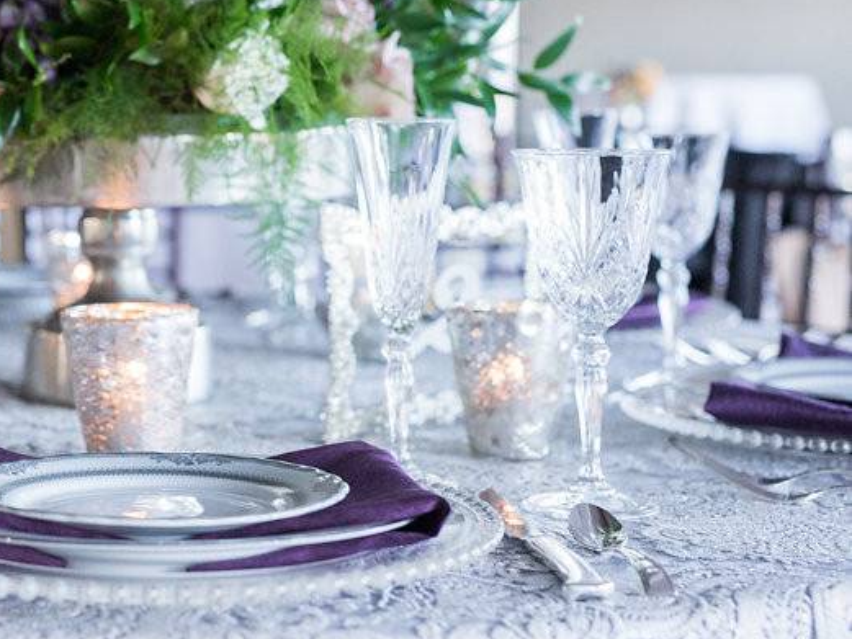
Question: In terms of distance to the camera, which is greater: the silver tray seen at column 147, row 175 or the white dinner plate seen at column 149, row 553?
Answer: silver tray

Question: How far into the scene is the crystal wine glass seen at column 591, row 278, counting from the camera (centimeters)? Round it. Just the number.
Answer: 159

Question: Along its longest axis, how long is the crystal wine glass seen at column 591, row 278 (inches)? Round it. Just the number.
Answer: 8

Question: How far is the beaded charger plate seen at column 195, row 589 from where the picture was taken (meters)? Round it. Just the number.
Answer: 1.34

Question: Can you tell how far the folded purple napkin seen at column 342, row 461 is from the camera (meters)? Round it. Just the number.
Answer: 1.54

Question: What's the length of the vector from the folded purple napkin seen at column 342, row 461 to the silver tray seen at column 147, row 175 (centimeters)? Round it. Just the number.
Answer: 43

